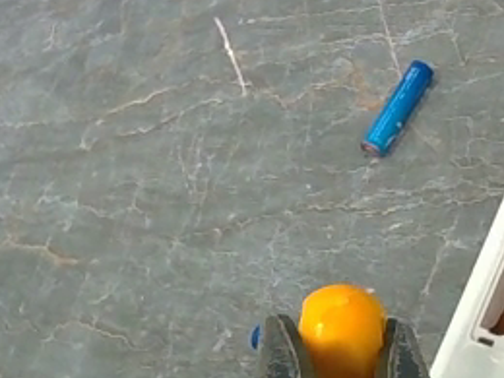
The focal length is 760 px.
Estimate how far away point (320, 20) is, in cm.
36.7
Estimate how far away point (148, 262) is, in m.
0.348
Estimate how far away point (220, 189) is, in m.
0.348
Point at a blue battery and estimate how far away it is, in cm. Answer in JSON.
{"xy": [409, 90], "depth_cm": 30.8}
